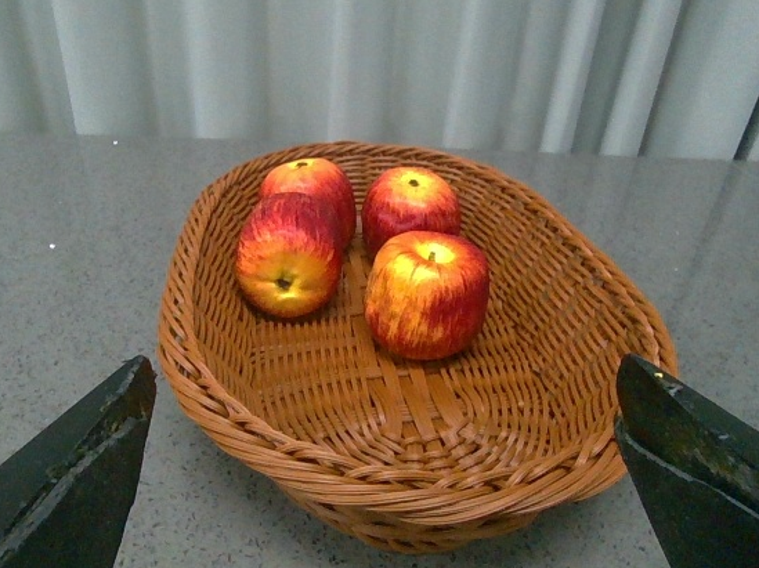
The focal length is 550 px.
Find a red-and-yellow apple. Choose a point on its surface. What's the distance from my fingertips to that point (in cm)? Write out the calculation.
Where the fingertips would meet: at (375, 364), depth ≈ 10.2 cm
Red-and-yellow apple: at (427, 292), depth ≈ 27.9 cm
Ahead = object depth − fingertip depth = 27.9 − 10.2 = 17.7 cm
Right of the fingertips ≈ 4.2 cm
Down from the fingertips ≈ 0.1 cm
Distance = √(ahead² + right² + down²) = √(17.7² + 4.2² + 0.1²) = 18.2 cm
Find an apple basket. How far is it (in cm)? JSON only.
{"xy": [433, 455], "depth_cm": 25.6}
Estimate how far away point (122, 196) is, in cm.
52.1
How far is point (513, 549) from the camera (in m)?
0.229
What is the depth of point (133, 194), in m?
0.528
